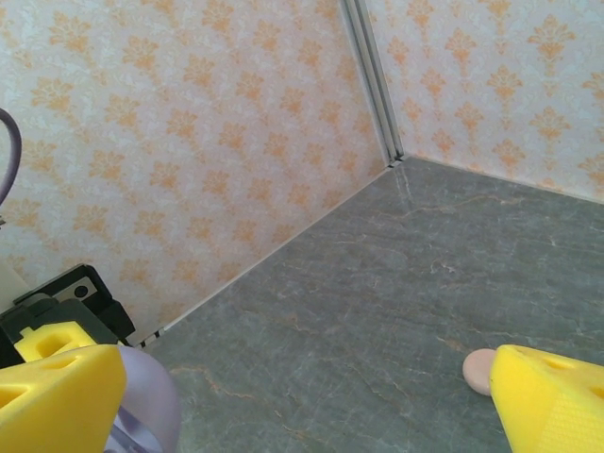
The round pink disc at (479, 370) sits 38.6 centimetres from the camera.
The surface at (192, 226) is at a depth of 71.6 centimetres.
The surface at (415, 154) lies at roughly 85.0 centimetres from the camera.
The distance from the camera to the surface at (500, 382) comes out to 9.0 centimetres.
